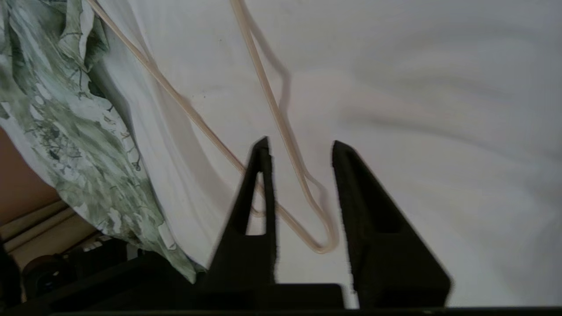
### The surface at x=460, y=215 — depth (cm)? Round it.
13 cm

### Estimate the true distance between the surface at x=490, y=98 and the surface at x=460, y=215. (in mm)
58 mm

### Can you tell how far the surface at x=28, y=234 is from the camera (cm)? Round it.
116 cm

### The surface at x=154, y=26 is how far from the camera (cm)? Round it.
16 cm

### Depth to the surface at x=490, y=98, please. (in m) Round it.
0.10 m

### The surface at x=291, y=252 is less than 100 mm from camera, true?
No

